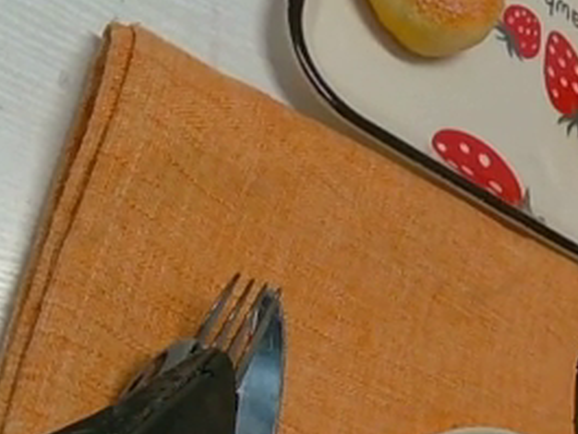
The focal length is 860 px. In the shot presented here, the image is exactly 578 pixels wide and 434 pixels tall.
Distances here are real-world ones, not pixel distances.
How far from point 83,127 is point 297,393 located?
12.6 centimetres

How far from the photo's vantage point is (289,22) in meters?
0.37

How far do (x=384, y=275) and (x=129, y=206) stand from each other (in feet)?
0.39

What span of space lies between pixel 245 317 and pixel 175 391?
210mm

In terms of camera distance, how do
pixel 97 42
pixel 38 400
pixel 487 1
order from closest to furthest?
pixel 38 400 → pixel 97 42 → pixel 487 1

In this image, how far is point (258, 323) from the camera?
0.33 m

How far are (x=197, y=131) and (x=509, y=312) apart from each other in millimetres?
181

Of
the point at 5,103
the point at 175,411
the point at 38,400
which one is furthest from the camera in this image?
the point at 5,103

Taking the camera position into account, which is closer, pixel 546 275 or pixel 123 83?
pixel 123 83

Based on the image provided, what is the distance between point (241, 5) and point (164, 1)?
3.6 cm

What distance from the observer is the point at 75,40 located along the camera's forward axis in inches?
12.93

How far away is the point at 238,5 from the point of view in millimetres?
375

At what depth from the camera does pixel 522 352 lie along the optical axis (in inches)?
16.11

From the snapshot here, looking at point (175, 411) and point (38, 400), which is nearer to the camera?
point (175, 411)

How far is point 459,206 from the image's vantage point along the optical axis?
1.319 ft

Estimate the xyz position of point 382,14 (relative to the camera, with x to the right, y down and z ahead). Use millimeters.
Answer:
(45, -95, 408)

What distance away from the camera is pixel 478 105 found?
0.45 m

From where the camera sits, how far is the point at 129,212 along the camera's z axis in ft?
1.00

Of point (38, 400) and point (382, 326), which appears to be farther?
point (382, 326)

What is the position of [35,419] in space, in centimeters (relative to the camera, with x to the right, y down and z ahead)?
(-7.6, 6.2, 27.3)

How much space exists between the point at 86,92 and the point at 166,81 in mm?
30

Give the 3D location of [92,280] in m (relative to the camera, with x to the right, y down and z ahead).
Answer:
(-0.063, 0.021, 0.294)

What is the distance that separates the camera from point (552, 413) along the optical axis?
414 mm
